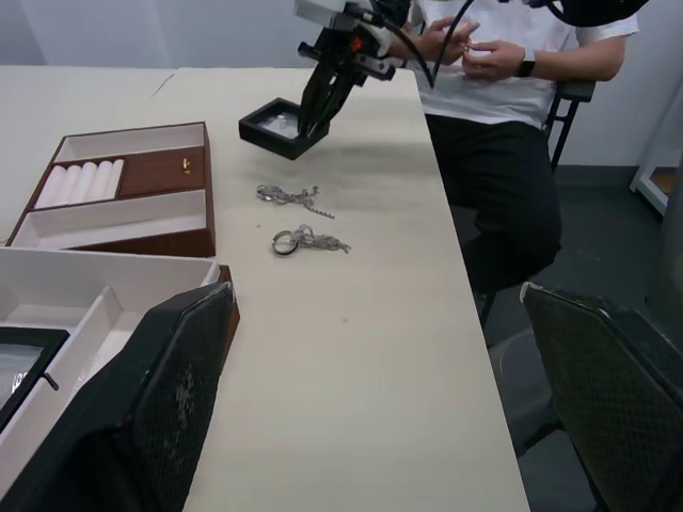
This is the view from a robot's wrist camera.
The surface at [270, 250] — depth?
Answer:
approx. 35.1 cm
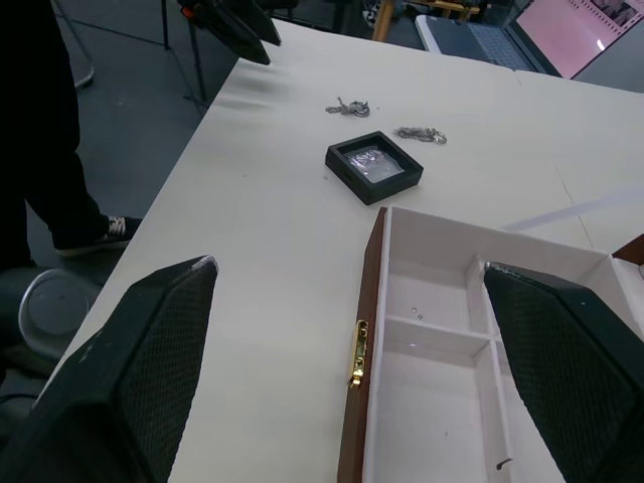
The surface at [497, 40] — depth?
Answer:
approx. 102.4 cm
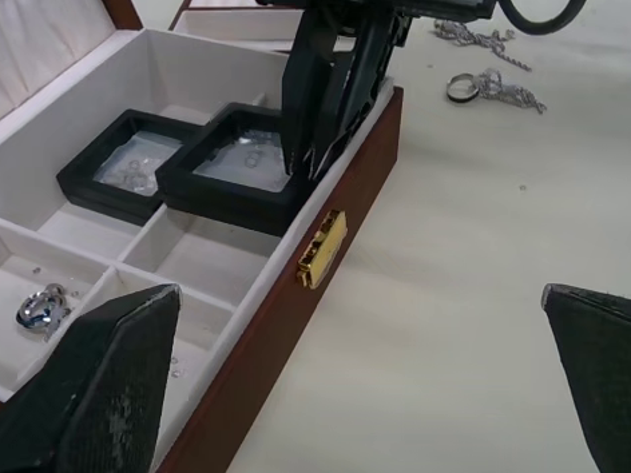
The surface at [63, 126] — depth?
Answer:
approx. 28.9 cm
